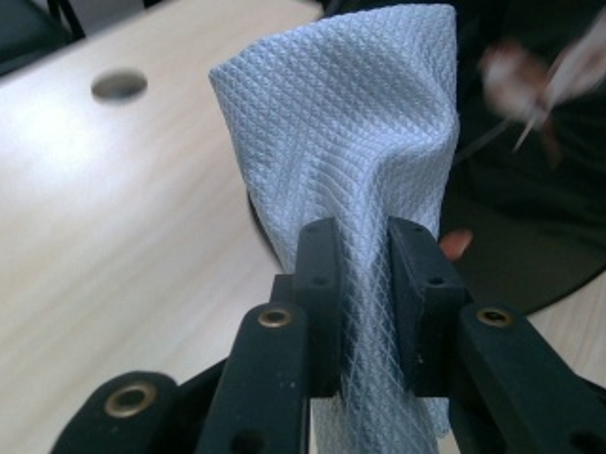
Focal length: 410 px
How far does the surface at [180, 70] lie from the point of view of this shot?
409 mm.
How far off is the surface at [538, 76] from whoever took this picture?
165 mm.
Ranking the surface at [131, 87] and the surface at [360, 69] by distance from the camera, which comes out farther?
The surface at [131, 87].
how far is it the surface at [220, 192] to the surface at [538, 76]
227 mm.
What's the 3D distance the surface at [360, 69] to the surface at [52, 116]?
345 mm.
What distance separates the surface at [93, 203] from the camera?
310 mm.
Quick one: depth of the surface at [52, 116]?
364 mm.
Judge whether the surface at [220, 192] lies more than 400 mm away from the camera. True or false?
False.
